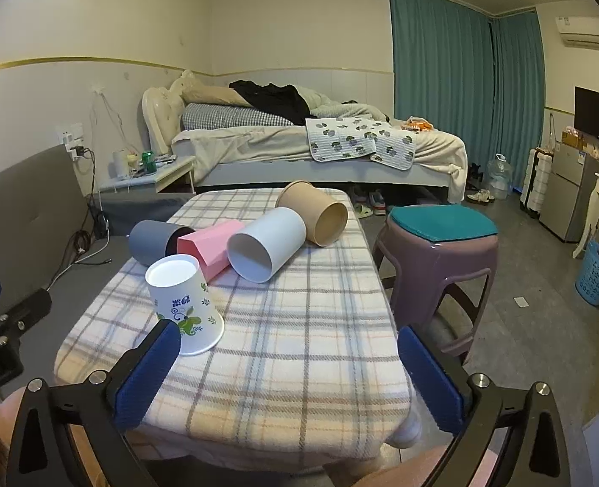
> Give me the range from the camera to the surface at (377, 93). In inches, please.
Approximately 100.9 in
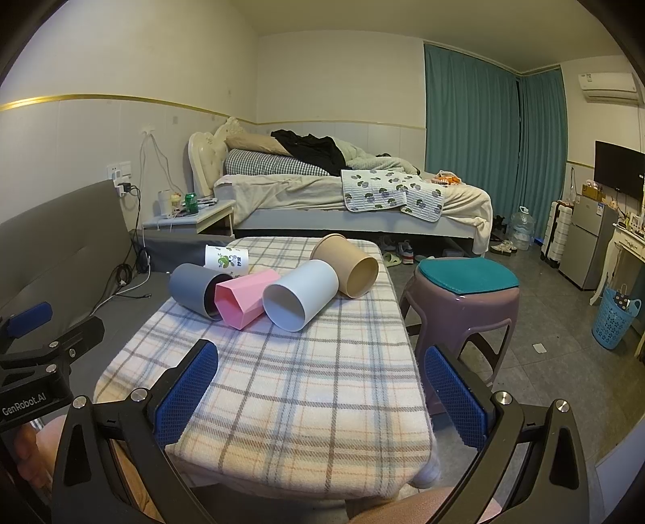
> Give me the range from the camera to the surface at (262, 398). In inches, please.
Approximately 8.8 in
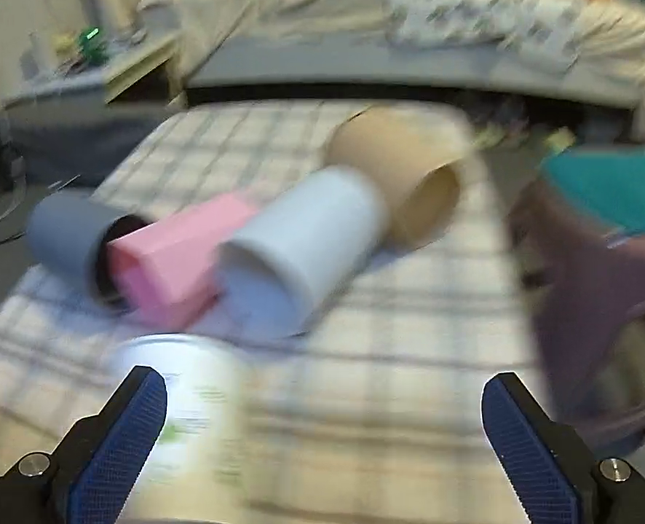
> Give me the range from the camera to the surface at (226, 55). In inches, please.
Approximately 54.9 in
